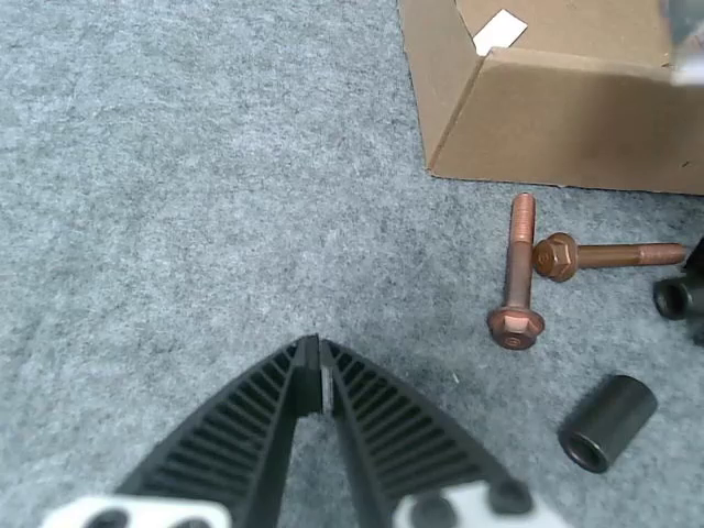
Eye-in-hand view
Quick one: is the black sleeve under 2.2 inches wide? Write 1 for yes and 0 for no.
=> 1
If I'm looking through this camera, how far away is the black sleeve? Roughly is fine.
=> approx. 7 inches
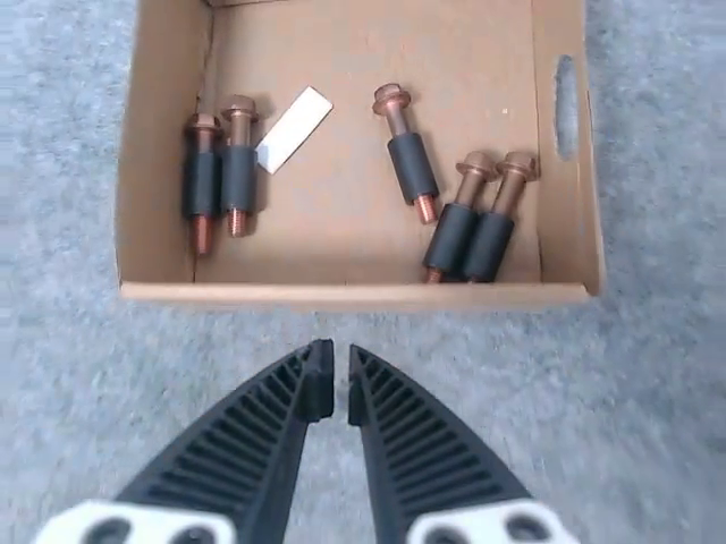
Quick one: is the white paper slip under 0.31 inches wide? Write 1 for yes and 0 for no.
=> 0
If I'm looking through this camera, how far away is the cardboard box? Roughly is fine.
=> approx. 8 inches
